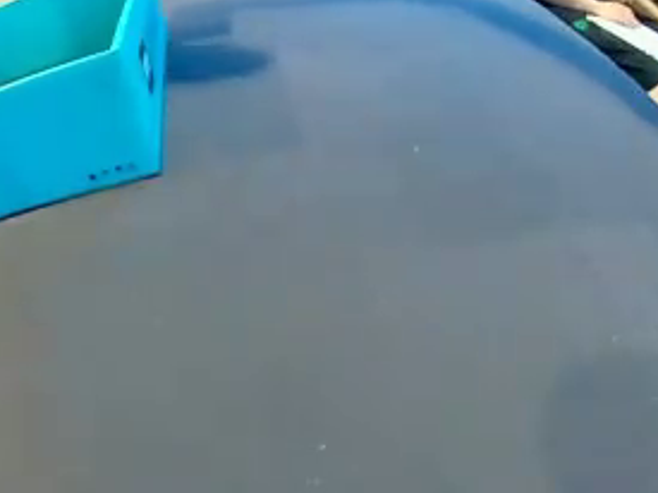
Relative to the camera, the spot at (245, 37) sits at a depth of 0.68 m.
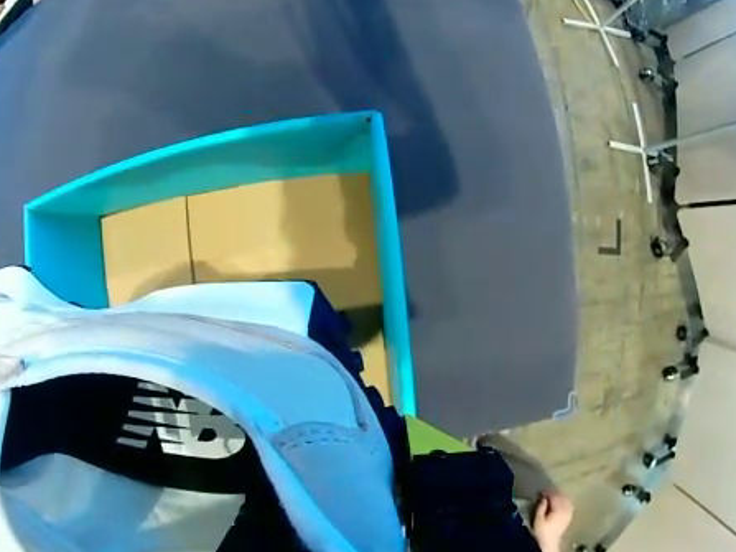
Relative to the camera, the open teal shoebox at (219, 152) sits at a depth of 0.25 m.
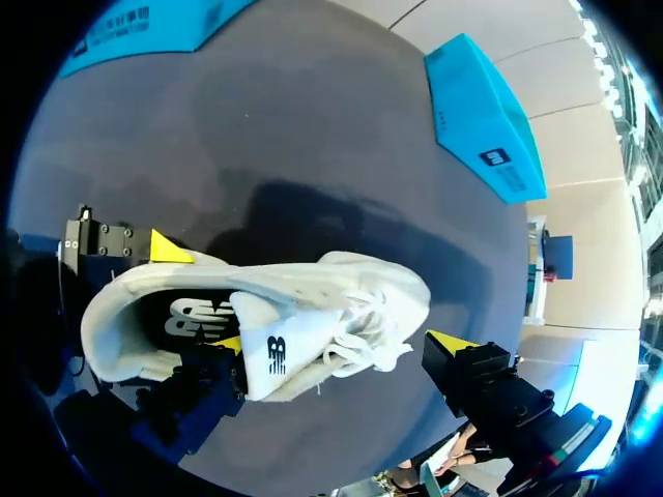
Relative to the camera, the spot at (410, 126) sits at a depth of 0.29 m.
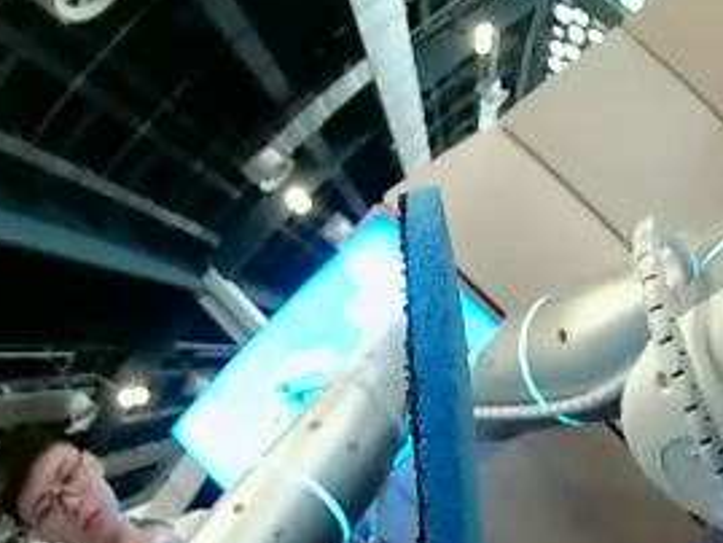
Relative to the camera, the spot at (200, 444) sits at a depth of 1.79 m.
